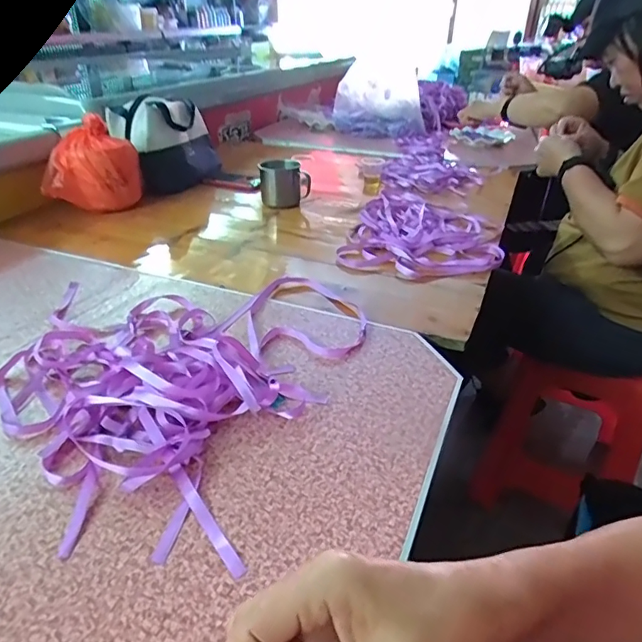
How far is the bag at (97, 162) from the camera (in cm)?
94.4
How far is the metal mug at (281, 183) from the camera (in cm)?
100.5
